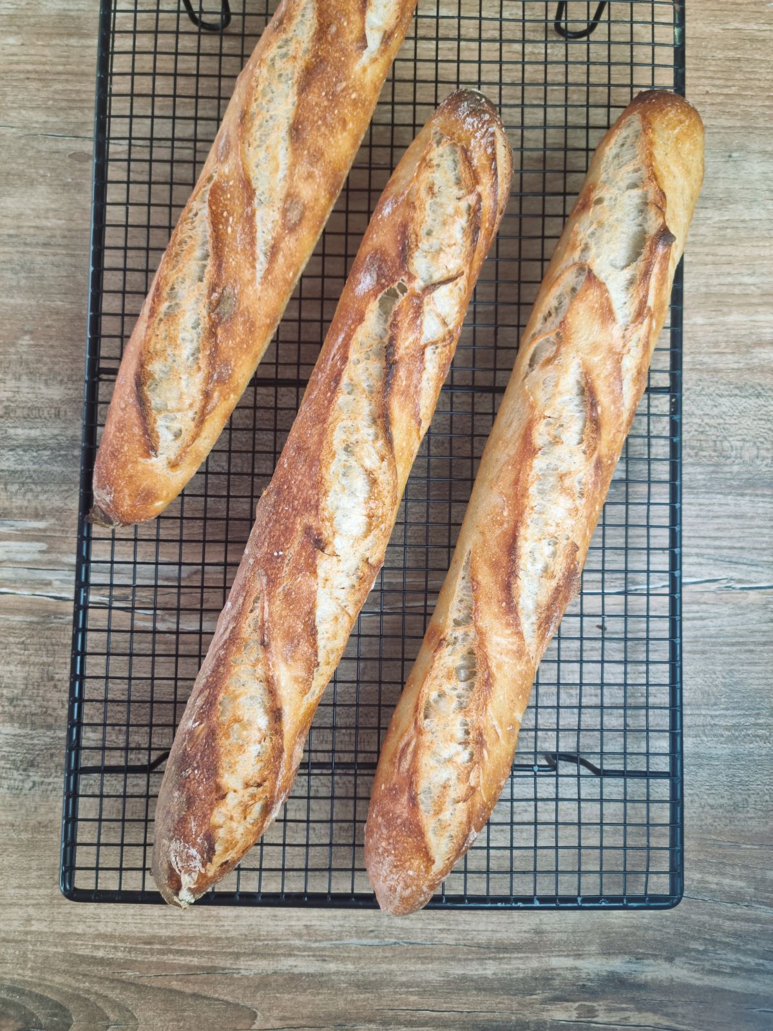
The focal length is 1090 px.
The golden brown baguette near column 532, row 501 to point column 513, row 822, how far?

0.155 m

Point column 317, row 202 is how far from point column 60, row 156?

0.144 m

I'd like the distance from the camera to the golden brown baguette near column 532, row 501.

0.458 m

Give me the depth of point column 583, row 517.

0.462 m

